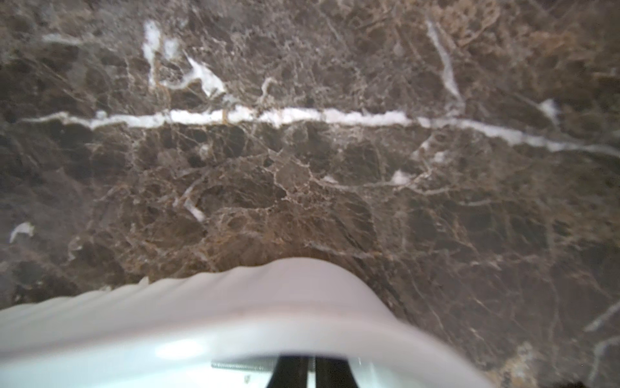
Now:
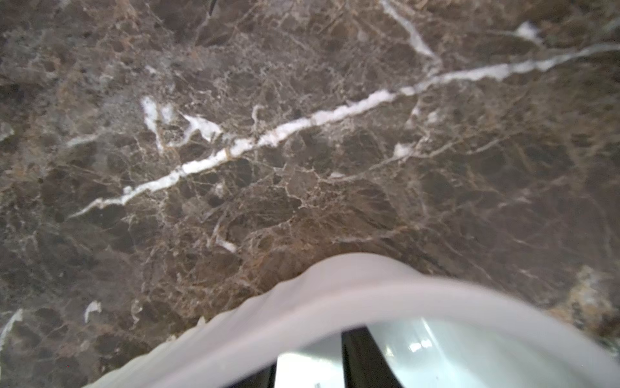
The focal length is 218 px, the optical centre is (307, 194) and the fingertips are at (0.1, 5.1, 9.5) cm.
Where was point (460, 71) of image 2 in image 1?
[479, 122]
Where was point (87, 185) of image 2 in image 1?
[54, 92]
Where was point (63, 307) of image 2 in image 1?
out of view
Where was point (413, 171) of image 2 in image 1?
[404, 202]
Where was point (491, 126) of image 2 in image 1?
[489, 186]
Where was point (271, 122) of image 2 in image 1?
[279, 101]
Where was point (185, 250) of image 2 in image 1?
[147, 201]
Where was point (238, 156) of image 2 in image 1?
[234, 123]
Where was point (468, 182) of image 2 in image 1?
[451, 231]
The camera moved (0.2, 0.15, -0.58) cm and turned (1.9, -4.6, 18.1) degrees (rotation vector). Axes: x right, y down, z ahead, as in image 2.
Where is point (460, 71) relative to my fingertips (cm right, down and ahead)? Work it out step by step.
Match in image 1: (479, 122)
Lens distortion: small
Corrected for the turn = (479, 122) rotated by (-1.9, 4.6, -18.1) degrees = (474, 71)
Parallax in x = 474 - 460 = 14 px
Pixels from centre = 474 - 307 = 167 px
Depth = (focal length * move right - pixels from centre * move ahead) / parallax = (218 * 0.2 - 167 * (-0.58)) / 14 = (43.6 - (-96.86)) / 14 = 140.46 / 14 = 10.0 cm
Right of the camera: about 7.1 cm
Down from the camera: about -5.3 cm
Offset = (right, down, depth) - fingertips = (7.1, -5.3, 10.0) - (0.1, 5.1, 9.5) = (7.0, -10.4, 0.5) cm
Is that point where the fingertips would close? no
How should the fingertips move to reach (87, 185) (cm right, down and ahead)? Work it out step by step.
Match in image 1: (54, 92)
Lens distortion: small
Corrected for the turn = (54, 92) rotated by (-1.9, 4.6, -18.1) degrees = (78, 182)
Parallax in x = 78 - 87 = -9 px, too small to triangulate
Estimated depth: about 11.4 cm
Right of the camera = (x - centre x) * depth / focal length = (87 - 307) * 11.4 / 218 = -11.5 cm
Down from the camera = (y - centre y) * depth / focal length = (185 - 194) * 11.4 / 218 = -0.5 cm
Offset = (right, down, depth) - fingertips = (-11.5, -0.5, 11.4) - (0.1, 5.1, 9.5) = (-11.6, -5.6, 1.9) cm
Is that point where the fingertips would close? no
